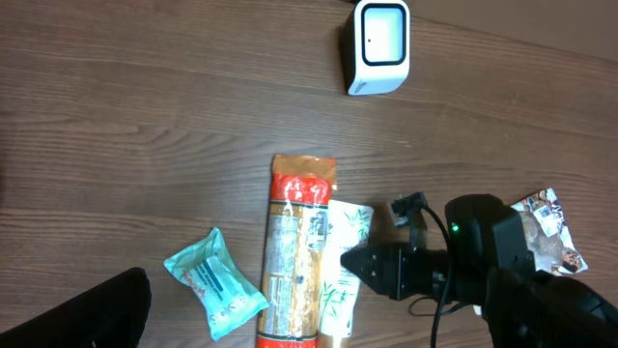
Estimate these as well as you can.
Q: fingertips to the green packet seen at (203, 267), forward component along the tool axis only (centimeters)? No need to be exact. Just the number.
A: 24
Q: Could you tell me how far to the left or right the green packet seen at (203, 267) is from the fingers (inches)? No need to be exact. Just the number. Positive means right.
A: -5
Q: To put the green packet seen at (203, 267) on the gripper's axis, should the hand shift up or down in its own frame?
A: down
